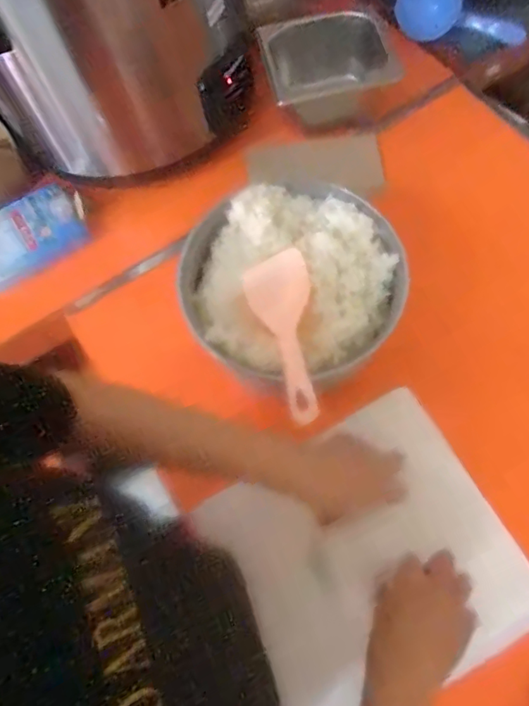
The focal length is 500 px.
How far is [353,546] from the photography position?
22.10 inches

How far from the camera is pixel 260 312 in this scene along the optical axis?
51.4cm

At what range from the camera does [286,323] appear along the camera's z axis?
50.5 centimetres

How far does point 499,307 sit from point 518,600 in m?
0.442

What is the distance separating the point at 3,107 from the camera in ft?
2.222

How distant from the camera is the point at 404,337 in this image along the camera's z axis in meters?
0.810

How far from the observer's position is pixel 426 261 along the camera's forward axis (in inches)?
30.45

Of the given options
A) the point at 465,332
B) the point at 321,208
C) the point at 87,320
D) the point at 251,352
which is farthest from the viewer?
the point at 465,332

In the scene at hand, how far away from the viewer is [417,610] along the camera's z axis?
425mm

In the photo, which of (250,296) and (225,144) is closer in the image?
(250,296)

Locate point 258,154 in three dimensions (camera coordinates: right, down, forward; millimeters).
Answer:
(-8, -286, 713)

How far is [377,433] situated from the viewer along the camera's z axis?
22.82 inches

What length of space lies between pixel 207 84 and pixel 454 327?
512 mm

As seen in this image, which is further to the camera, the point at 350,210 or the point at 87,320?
the point at 87,320

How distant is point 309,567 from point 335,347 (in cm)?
25.5

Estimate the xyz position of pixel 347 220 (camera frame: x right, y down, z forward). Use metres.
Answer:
(0.089, -0.142, 0.528)

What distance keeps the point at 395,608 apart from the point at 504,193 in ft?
1.926

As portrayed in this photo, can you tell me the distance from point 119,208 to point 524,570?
0.668 metres

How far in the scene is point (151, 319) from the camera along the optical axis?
0.696 meters

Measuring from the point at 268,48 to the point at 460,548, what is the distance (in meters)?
0.692

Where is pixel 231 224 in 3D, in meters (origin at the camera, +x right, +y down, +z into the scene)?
(-0.036, -0.140, 0.544)

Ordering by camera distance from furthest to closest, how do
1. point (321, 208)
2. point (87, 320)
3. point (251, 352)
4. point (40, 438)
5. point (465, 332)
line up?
point (465, 332)
point (87, 320)
point (321, 208)
point (251, 352)
point (40, 438)

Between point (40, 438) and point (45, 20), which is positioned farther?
point (45, 20)
